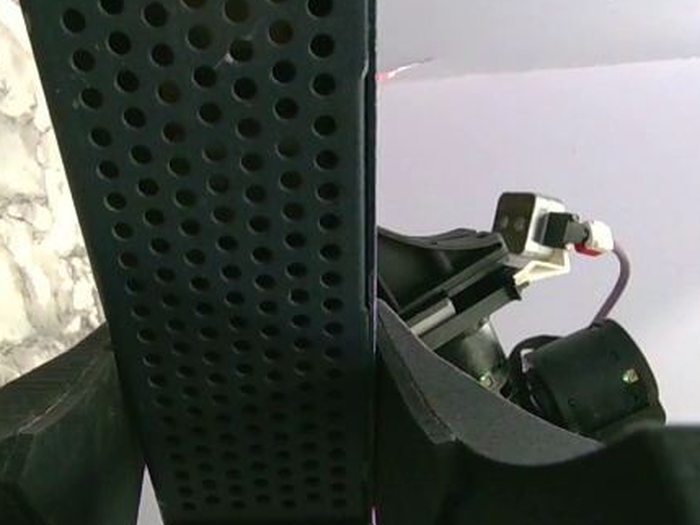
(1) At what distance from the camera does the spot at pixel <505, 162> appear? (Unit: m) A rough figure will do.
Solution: ~0.87 m.
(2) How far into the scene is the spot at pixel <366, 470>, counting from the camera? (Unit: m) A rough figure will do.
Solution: ~0.11 m.
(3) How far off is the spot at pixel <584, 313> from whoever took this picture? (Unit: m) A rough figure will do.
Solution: ~0.83 m.
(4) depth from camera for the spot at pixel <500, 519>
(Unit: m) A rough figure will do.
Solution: ~0.05 m.
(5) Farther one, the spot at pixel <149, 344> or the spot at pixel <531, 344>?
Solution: The spot at pixel <531, 344>.
